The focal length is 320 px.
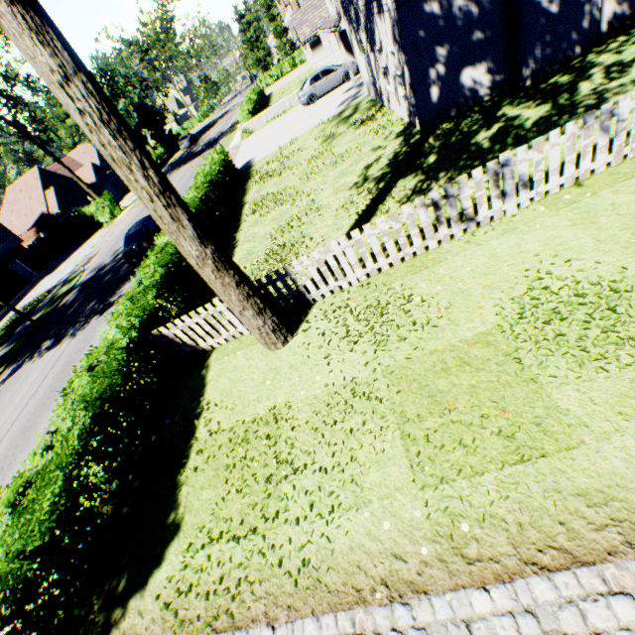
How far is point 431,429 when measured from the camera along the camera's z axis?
4484 mm

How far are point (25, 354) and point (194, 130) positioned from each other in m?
67.9

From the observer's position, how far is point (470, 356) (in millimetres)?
4922

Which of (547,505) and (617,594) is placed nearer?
(617,594)

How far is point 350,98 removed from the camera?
2002 cm

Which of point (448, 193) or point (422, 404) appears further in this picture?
point (448, 193)

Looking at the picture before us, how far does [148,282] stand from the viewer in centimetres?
939

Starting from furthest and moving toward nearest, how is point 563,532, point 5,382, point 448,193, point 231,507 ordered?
point 5,382, point 448,193, point 231,507, point 563,532

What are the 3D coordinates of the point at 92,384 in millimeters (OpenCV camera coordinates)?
(-4487, 1337, 6340)

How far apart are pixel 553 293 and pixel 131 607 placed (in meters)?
8.06

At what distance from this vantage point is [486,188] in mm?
7414

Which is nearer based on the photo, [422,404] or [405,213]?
[422,404]

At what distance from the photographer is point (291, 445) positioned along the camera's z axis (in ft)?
17.3

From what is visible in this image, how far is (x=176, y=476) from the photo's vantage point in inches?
241

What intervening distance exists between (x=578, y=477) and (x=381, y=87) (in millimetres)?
16527

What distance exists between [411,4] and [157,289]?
35.6 feet

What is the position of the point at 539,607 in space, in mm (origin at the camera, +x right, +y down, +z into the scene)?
(2072, 2712, 2967)

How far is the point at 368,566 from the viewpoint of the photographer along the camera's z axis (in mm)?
3783

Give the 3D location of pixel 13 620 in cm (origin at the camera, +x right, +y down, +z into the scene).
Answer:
(-393, 392, 410)

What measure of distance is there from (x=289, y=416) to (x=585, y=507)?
4148 millimetres

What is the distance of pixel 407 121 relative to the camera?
42.1ft

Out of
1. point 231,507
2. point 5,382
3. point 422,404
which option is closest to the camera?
point 422,404

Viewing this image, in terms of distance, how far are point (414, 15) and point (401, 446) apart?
38.3 feet
